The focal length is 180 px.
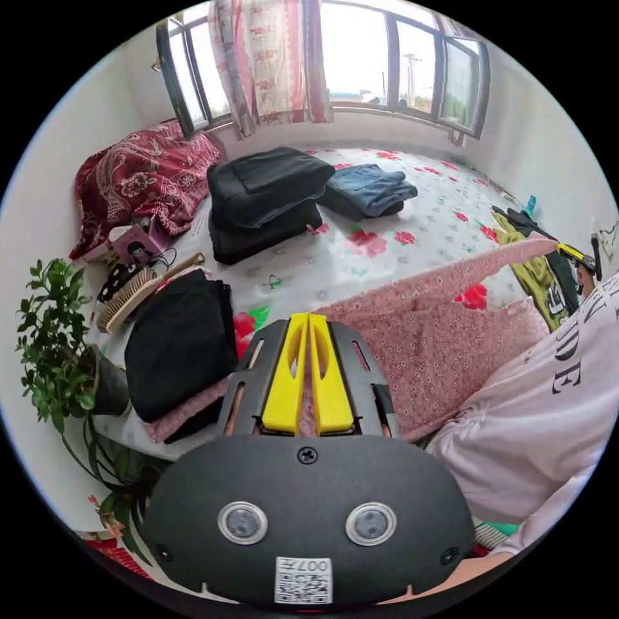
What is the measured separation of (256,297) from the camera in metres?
0.469

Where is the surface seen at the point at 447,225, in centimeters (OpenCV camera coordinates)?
(56.1, -37.0, 57.6)

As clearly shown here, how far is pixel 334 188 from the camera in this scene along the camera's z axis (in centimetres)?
55.8

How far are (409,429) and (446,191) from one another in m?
1.167

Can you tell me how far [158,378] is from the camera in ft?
0.708

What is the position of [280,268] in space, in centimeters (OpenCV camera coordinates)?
(-9.4, -13.2, 51.0)

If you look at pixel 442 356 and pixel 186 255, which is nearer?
pixel 442 356

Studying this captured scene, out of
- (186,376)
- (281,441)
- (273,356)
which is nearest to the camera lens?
(281,441)

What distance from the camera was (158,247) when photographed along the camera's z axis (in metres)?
0.564

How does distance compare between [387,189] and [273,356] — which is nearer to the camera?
[273,356]

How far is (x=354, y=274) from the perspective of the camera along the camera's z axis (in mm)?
486

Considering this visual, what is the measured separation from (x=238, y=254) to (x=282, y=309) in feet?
0.789

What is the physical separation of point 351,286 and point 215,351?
359mm

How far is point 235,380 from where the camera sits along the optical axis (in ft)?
0.242

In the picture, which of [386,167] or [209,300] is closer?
[209,300]

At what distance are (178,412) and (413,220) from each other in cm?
89.1

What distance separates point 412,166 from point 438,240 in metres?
0.827

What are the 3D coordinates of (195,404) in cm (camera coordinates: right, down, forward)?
(-18.3, 14.0, 22.6)

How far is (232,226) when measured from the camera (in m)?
0.479

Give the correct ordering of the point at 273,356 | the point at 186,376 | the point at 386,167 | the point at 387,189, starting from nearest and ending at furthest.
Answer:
the point at 273,356 < the point at 186,376 < the point at 387,189 < the point at 386,167

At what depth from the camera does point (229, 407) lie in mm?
63

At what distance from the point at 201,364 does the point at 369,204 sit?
1.988 feet

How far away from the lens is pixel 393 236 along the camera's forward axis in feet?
1.803
